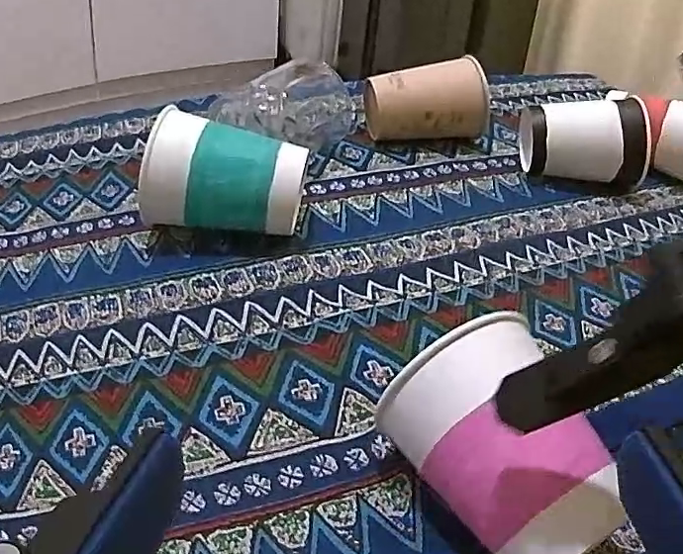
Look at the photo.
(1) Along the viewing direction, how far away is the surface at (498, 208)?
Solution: Roughly 420 mm from the viewpoint.
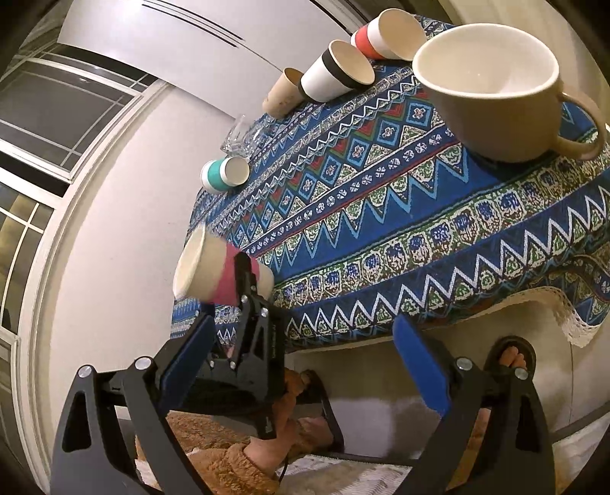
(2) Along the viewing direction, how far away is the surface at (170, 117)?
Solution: Roughly 1090 mm from the viewpoint.
